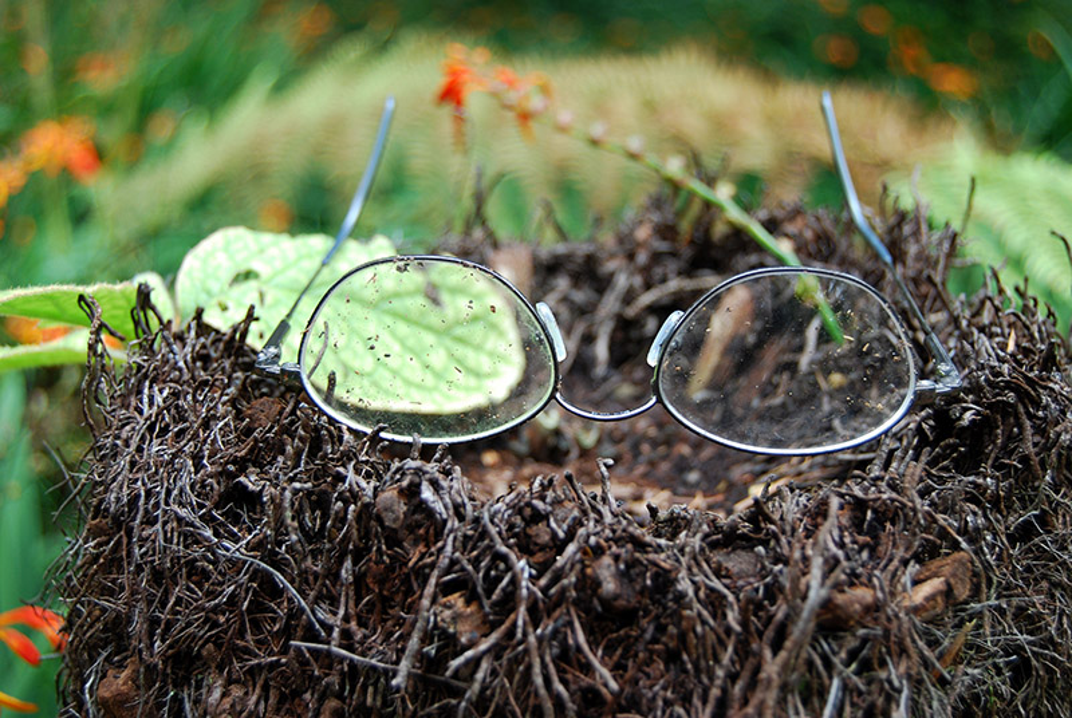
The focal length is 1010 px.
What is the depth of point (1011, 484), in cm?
17.2
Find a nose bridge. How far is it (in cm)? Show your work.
Location: (562, 355)
Edges: (555, 356), (654, 394)
Size in the image = √((654 - 555)² + (394 - 356)²) = 106 px
Physical size ≈ 2.1 cm
Depth = focal length × physical size / size in the image = 1010 × 2.1 / 106 = 20.0 cm
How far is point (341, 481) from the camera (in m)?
0.171
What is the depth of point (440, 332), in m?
0.210
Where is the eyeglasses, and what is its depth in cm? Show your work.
Location: (697, 355)
Edges: (268, 344), (954, 366)
Size in the image = √((954 - 268)² + (366 - 344)²) = 686 px
Physical size ≈ 14.0 cm
Depth = focal length × physical size / size in the image = 1010 × 14.0 / 686 = 20.6 cm
